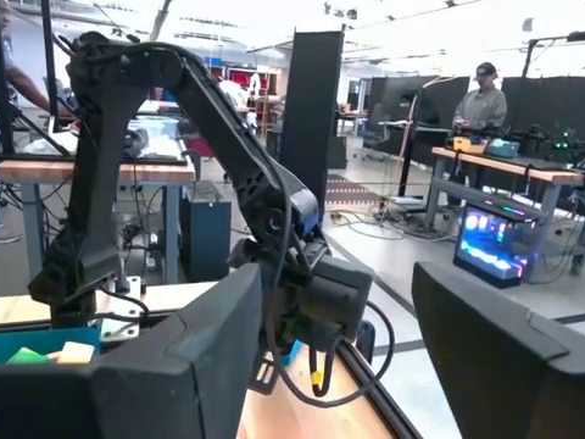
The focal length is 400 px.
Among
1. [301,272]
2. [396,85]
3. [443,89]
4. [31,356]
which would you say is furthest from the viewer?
[396,85]

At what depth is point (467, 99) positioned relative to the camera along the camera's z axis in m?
3.558

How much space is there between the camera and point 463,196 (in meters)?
3.298

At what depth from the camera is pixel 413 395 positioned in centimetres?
172.6

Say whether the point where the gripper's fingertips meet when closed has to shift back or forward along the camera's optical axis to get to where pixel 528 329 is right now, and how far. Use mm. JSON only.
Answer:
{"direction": "back", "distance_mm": 43}

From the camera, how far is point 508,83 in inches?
149.82

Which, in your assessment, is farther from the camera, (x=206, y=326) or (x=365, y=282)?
(x=365, y=282)

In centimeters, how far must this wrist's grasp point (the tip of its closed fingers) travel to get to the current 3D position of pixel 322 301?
28.4

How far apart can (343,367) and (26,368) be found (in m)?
0.569

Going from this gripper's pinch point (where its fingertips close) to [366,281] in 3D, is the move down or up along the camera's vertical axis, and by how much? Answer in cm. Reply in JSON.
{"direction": "down", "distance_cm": 4.2}

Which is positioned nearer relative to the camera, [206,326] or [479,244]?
[206,326]

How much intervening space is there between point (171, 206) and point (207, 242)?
0.481 m

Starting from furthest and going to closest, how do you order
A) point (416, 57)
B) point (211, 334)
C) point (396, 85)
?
point (416, 57) > point (396, 85) > point (211, 334)

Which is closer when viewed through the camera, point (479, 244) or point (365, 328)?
point (365, 328)

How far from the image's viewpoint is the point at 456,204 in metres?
3.837

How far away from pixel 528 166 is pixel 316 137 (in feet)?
5.377

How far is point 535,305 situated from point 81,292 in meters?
2.848

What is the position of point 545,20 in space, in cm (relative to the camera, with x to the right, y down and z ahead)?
(283.9, -223.6, 434.2)

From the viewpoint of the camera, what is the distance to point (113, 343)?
547mm

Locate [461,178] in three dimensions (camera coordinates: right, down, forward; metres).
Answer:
(1.585, -0.385, 3.676)

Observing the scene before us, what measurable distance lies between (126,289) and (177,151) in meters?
1.409

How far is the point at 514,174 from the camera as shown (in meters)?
2.984

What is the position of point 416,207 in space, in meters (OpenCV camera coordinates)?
(1.299, -0.123, 4.127)

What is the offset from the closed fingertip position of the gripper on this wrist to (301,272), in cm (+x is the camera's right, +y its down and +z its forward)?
(-0.2, 3.4, 27.6)

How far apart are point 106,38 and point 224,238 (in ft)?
6.541

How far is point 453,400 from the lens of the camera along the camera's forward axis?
3.32 inches

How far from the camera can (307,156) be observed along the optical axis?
11.411 feet
